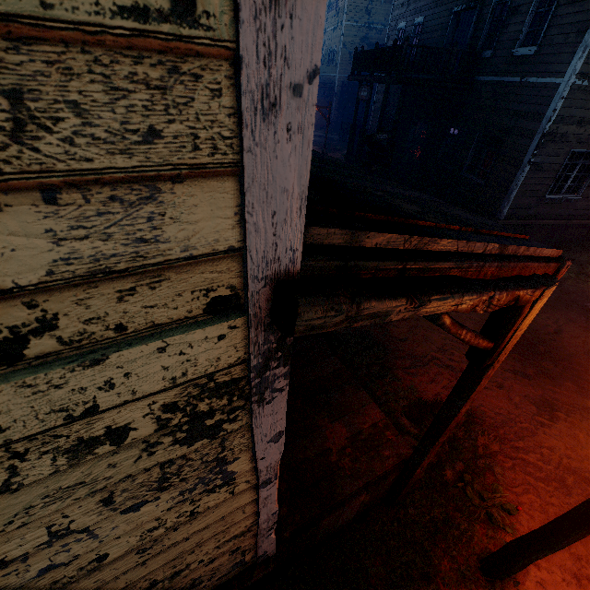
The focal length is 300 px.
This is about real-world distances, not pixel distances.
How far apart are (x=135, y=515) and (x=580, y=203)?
49.1 ft

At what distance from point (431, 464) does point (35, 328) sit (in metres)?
5.21

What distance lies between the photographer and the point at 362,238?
1054mm

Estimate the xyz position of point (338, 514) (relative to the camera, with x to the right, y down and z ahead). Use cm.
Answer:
(48, 243, 327)

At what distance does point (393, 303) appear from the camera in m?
1.03

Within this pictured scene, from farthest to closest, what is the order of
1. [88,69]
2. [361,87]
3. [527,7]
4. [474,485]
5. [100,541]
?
[361,87] > [527,7] > [474,485] > [100,541] > [88,69]

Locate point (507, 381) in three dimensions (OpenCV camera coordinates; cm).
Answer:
(428, 173, 594)

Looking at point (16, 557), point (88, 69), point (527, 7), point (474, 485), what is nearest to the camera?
point (88, 69)

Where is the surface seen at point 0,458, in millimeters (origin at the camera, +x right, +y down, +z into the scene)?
(-814, 452, 815)

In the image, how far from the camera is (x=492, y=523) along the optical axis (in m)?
3.83

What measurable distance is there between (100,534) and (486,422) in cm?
584

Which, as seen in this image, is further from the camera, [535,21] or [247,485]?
[535,21]

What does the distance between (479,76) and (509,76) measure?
1.52 m

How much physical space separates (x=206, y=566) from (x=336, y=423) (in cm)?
212

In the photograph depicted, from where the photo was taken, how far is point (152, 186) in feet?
2.06

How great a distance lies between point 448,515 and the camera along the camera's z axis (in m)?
3.92

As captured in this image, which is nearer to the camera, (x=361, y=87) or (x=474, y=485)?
(x=474, y=485)

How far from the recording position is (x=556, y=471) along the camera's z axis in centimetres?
456

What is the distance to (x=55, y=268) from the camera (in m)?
0.61

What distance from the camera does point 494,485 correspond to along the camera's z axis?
13.6 ft

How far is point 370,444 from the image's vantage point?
368 centimetres

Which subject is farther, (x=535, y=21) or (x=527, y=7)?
(x=535, y=21)

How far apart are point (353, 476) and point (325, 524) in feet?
1.84
